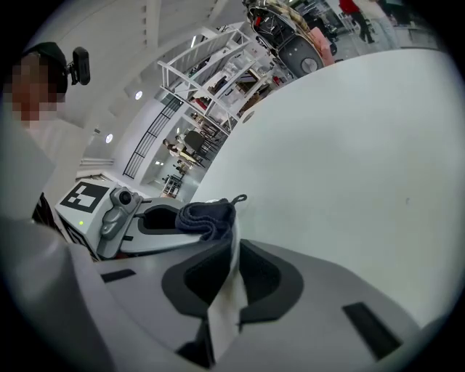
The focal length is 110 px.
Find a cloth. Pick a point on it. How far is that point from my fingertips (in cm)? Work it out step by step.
Where the fingertips would meet: pixel (227, 236), depth: about 10.7 cm
Cloth: pixel (212, 220), depth: about 11.7 cm
Ahead = object depth - fingertip depth = 11.7 - 10.7 = 1.0 cm
Right of the fingertips: about -1.7 cm
Down from the fingertips: about -1.4 cm
Total distance = sqrt(ahead^2 + right^2 + down^2) = sqrt(1.0^2 + (-1.7)^2 + (-1.4)^2) = 2.4 cm
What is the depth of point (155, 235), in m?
0.094
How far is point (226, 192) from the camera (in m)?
0.235
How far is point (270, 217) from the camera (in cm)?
12.2
